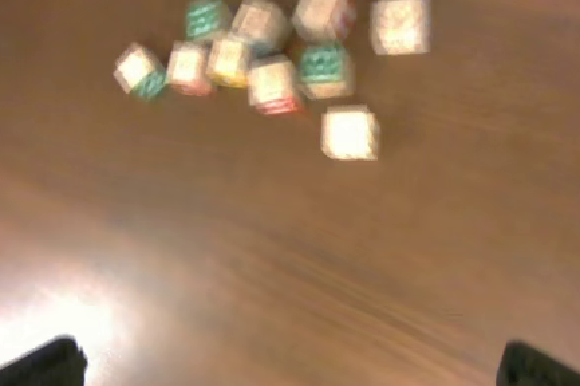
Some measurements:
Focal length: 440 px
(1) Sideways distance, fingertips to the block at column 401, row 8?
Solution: 8.2 cm right.
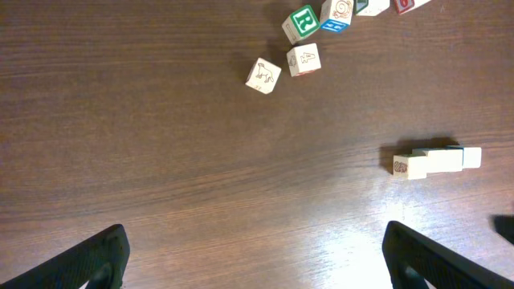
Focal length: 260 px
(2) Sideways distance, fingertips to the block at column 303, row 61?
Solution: 5.6 cm right.
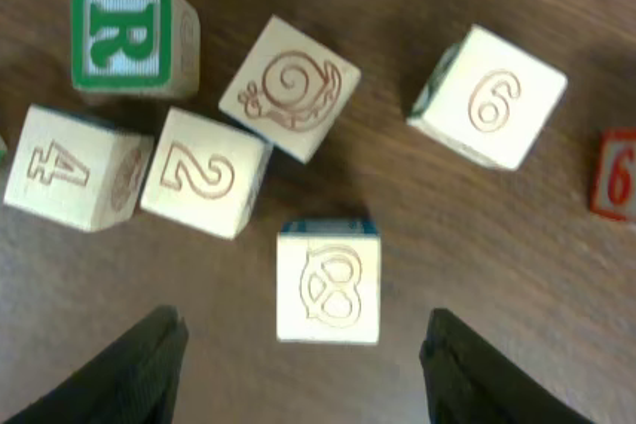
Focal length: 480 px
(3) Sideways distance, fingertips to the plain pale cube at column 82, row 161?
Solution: 6.4 cm left.
